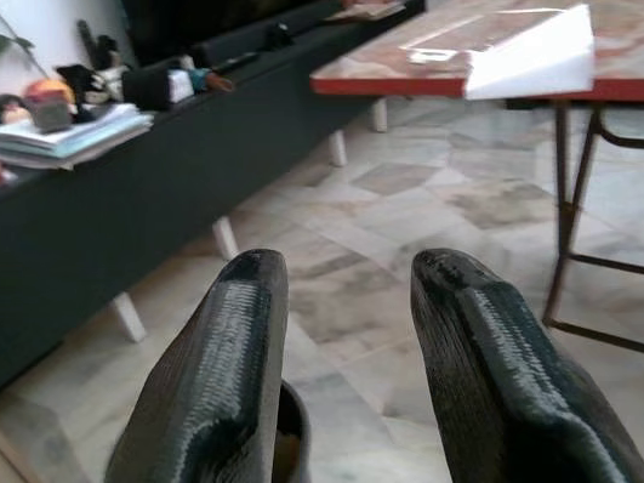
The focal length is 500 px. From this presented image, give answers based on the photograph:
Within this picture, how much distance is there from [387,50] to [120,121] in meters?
0.620

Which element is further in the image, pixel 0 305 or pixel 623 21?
pixel 0 305

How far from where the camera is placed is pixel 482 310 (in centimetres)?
7.0

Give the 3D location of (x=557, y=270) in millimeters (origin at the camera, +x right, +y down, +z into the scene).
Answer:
(452, 54, 958)

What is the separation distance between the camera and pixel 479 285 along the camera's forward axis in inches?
2.99

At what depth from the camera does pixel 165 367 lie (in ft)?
0.213

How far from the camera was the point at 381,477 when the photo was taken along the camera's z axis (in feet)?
2.943

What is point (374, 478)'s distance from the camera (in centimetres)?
89.7

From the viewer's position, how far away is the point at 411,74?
1.709ft

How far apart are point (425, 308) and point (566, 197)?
939mm

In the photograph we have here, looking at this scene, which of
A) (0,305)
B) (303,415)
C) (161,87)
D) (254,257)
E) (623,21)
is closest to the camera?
(254,257)

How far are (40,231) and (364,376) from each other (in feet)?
2.379

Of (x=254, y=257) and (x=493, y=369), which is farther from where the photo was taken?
(x=254, y=257)

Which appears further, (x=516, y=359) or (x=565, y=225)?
(x=565, y=225)

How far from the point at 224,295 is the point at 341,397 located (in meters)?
1.040

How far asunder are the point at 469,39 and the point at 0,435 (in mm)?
936

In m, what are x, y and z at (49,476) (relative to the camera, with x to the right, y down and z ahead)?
(-0.556, 0.478, 1.012)

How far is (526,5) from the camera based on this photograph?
713 millimetres

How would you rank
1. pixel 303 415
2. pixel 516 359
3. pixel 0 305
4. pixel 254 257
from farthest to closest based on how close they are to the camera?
pixel 0 305
pixel 303 415
pixel 254 257
pixel 516 359

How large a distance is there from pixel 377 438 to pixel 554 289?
0.443 meters

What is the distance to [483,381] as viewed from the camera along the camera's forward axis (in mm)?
64

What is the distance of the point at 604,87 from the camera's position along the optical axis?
16.53 inches

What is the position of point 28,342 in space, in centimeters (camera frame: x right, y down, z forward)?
(-57.8, 19.9, 97.0)
